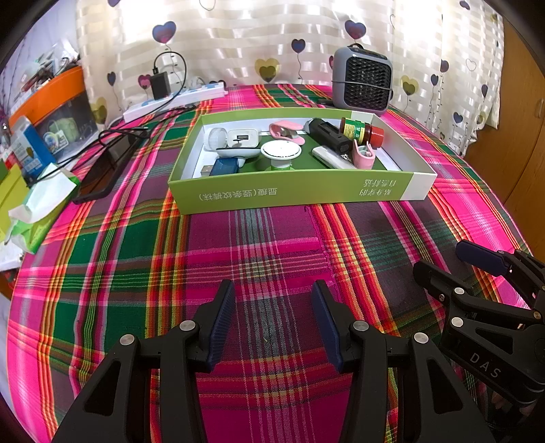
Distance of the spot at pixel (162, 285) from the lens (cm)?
12.7
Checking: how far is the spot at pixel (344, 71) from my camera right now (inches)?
10.3
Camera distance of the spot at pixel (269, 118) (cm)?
24.1
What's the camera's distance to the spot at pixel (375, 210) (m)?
0.169
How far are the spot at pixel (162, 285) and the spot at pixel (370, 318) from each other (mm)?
138
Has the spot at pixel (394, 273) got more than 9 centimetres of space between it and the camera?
yep
